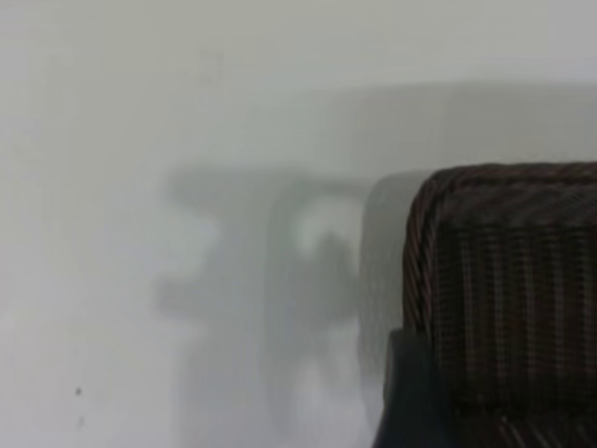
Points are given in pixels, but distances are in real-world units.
From pixel (181, 148) to pixel (522, 368) it is 0.268 m.
The real-world distance between pixel (4, 237) and pixel (83, 39) is approximately 0.142 m.
Measured point to point, pixel (404, 83) and pixel (581, 98) are 0.123 m apart.
The camera's distance to pixel (581, 98) comes out to 0.420 m.
The camera is separated from pixel (180, 290) by 0.407 m.
